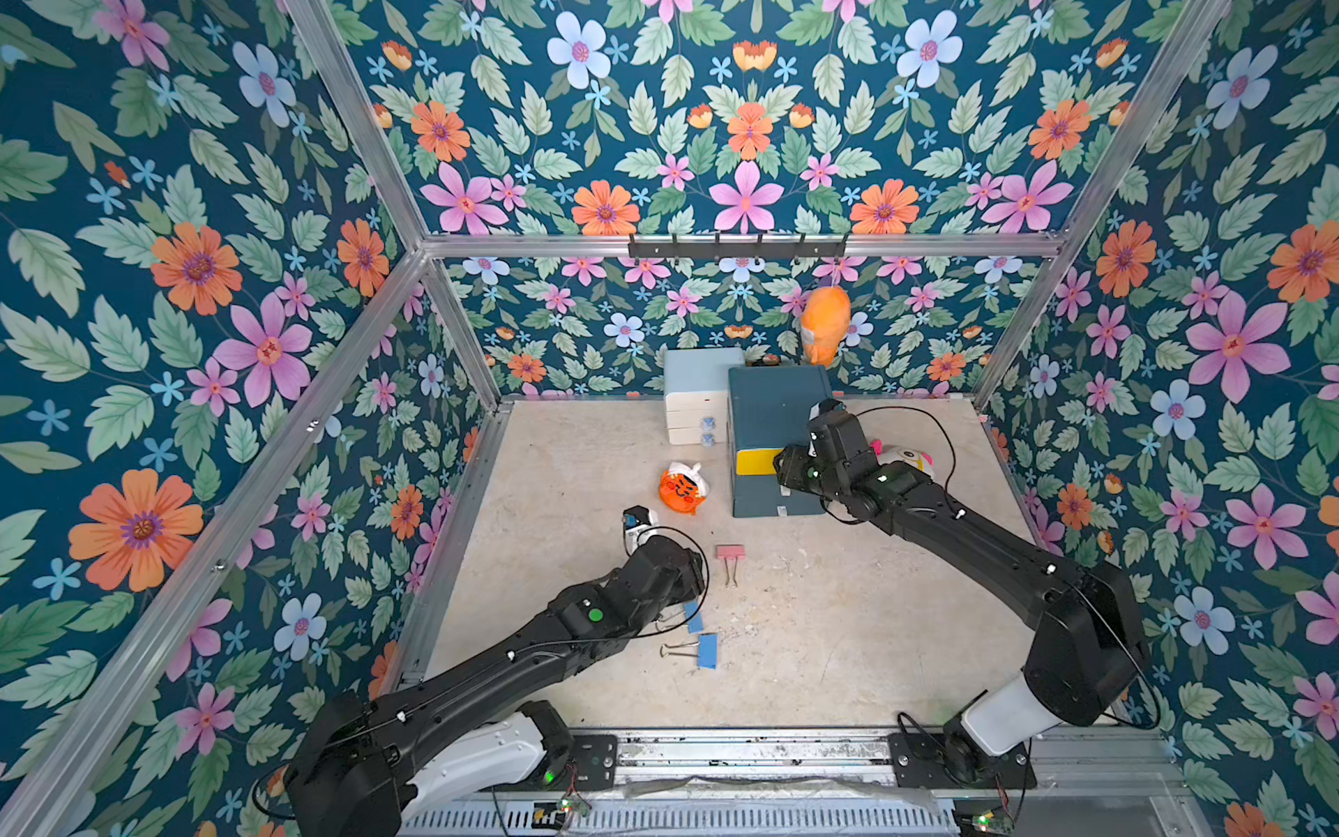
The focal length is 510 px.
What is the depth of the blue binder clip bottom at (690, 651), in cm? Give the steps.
Edges: (660, 651), (720, 651)
Physical span ≈ 10.0 cm
Span in pixels = 720 − 660 = 60 px
Depth = focal length × physical span / span in pixels = 510 × 10.0 / 60 = 85.0 cm
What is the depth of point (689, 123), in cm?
80.8
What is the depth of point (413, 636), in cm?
92.2
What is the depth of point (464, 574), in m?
0.95
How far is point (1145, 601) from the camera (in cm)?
81.0
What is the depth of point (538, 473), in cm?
110.5
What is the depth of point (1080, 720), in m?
0.46
